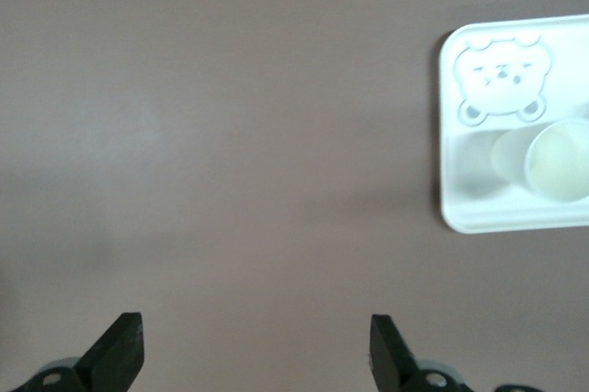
* **TCP vertical move in camera frame for the tray at [477, 209]:** Up.
* **lateral move to align with the tray at [477, 209]:** Right: 23 centimeters.
* **the tray at [477, 209] ahead of fingertips along the tool axis:** 27 centimeters.
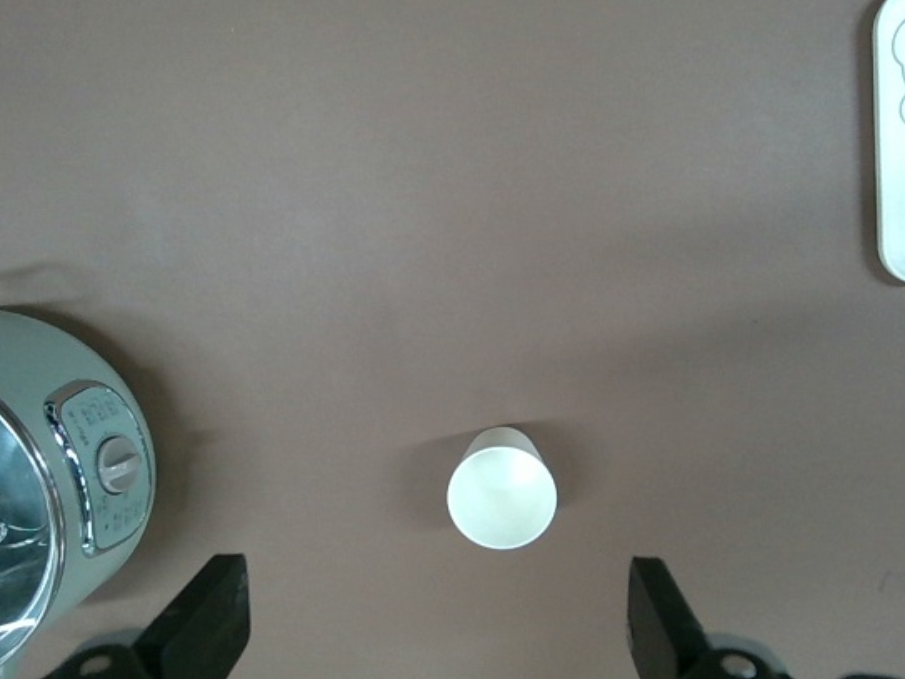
* **TCP vertical move in camera frame for the grey-green lidded pot at [40, 374]:** Up.
* **lateral move to align with the grey-green lidded pot at [40, 374]:** Left: 29 centimeters.
* **the grey-green lidded pot at [40, 374] ahead of fingertips along the tool axis:** 28 centimeters.
